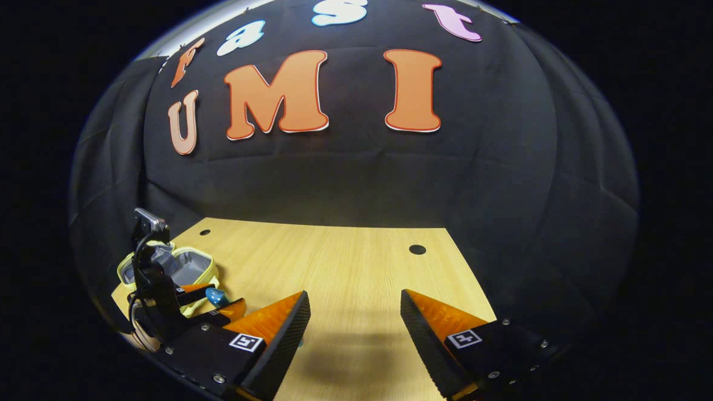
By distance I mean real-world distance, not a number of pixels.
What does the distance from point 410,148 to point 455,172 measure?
17.0 centimetres

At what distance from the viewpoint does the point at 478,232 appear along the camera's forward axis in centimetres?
64.2

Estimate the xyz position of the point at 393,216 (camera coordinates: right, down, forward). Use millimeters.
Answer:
(125, 59, 647)

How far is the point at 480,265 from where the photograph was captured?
25.73 inches

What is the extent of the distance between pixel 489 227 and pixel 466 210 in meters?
0.154

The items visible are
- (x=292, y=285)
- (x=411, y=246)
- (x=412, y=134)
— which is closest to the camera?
(x=292, y=285)

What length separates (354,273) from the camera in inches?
18.05

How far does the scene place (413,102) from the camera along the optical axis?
1.473 ft

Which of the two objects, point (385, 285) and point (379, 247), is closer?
point (385, 285)

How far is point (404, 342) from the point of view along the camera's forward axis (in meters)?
0.258

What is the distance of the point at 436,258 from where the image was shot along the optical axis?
0.496 metres

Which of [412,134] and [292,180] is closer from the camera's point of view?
[412,134]

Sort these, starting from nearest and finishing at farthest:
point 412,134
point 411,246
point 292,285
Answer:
point 292,285
point 412,134
point 411,246

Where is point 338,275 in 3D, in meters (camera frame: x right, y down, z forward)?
(-0.044, 0.212, 0.452)

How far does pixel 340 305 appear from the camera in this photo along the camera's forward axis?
1.171 ft

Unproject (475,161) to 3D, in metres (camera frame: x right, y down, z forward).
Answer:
(0.375, -0.141, 0.516)

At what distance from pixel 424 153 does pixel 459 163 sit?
122mm

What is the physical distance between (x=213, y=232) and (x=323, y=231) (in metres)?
0.490

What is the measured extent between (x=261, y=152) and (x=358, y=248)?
46.1 centimetres

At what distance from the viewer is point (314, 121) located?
0.495 meters

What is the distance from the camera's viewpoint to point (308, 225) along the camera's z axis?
696 mm

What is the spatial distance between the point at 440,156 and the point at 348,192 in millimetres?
311
